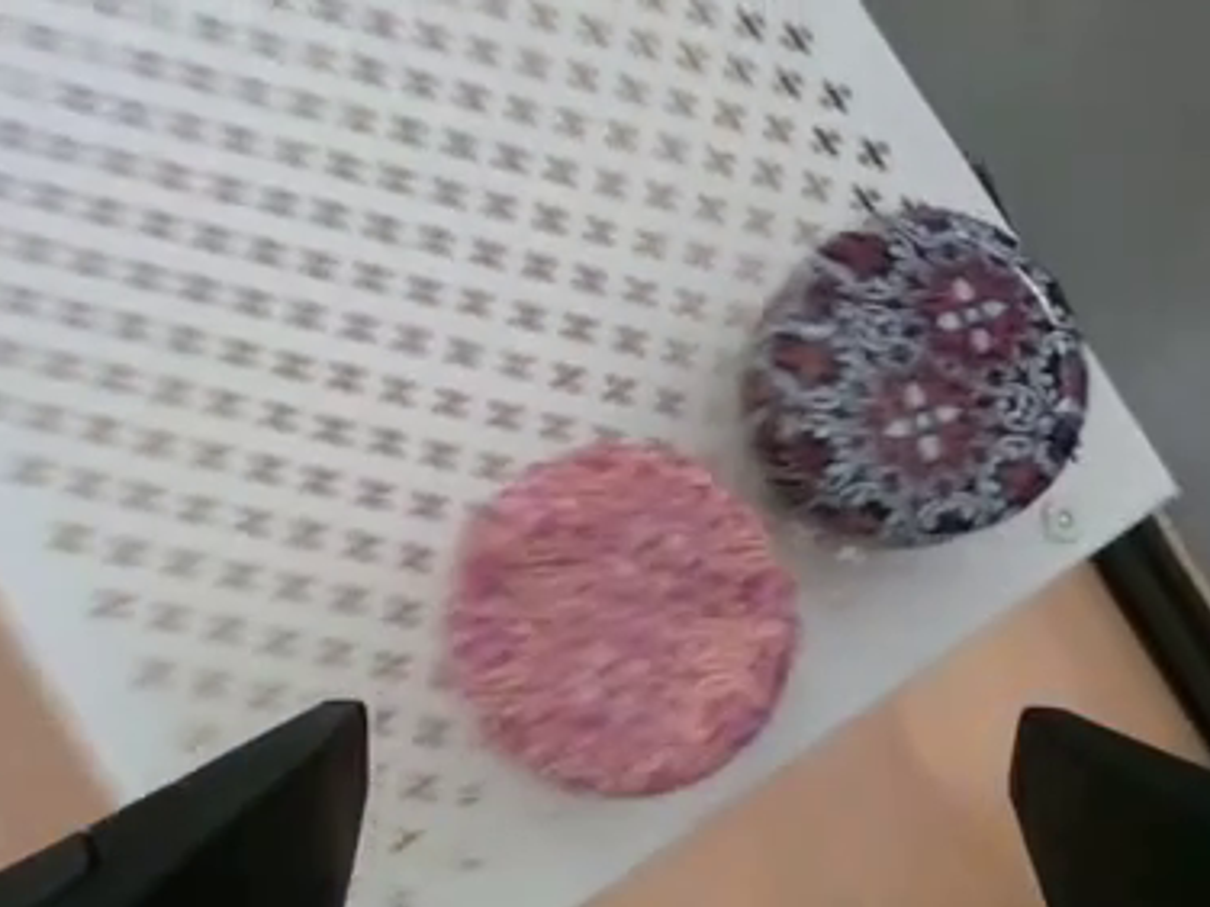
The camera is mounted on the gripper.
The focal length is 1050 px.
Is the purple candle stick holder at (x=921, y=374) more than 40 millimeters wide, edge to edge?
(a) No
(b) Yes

b

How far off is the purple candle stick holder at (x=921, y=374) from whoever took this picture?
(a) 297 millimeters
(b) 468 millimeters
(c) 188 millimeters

c

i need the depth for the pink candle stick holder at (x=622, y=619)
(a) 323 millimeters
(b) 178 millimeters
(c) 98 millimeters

b

